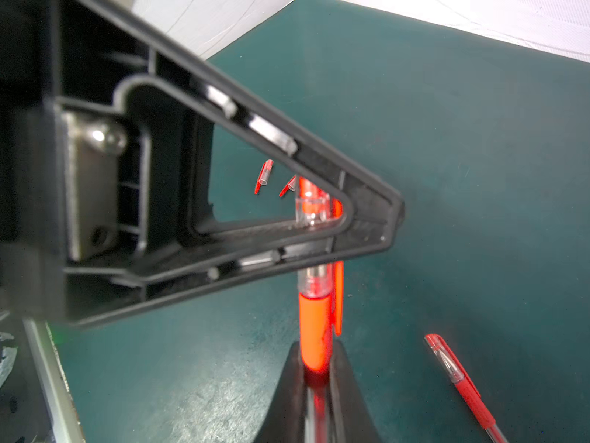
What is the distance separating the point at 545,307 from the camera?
206 millimetres

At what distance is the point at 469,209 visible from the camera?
0.263m

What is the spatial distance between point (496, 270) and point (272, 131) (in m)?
0.269

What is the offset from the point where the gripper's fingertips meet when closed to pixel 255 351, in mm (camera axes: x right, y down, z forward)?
(-43, 64, 142)

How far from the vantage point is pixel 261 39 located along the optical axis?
1.760 feet

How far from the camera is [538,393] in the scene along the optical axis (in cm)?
18.2

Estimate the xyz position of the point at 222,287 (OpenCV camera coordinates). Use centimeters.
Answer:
(-2.0, 1.7, 7.2)

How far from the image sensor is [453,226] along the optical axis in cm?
25.7

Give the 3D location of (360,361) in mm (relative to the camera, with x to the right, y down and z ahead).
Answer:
(58, 114, 217)

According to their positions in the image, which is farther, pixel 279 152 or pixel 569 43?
pixel 569 43

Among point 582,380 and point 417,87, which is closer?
point 582,380

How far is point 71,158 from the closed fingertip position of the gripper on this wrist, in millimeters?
92

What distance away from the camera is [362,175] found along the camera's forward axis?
69mm

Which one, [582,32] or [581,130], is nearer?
[581,130]

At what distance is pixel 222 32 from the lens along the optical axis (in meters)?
0.546

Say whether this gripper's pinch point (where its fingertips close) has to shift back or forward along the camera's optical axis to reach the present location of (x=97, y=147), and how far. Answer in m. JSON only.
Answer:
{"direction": "back", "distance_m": 0.037}

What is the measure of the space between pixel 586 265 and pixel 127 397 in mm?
442

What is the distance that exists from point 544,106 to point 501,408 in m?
0.357

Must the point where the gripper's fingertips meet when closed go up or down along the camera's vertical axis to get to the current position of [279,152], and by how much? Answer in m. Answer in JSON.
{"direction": "up", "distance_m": 0.066}

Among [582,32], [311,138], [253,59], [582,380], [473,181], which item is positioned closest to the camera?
[311,138]

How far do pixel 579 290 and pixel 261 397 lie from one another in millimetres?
297

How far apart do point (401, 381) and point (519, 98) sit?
0.387 metres

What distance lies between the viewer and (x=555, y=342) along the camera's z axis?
194 millimetres

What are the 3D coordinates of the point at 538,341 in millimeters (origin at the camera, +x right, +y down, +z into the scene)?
(206, 94, 196)

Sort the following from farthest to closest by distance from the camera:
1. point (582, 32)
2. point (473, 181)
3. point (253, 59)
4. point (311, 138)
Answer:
point (253, 59), point (582, 32), point (473, 181), point (311, 138)

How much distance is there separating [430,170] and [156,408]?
14.45 inches

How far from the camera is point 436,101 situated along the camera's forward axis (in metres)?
0.352
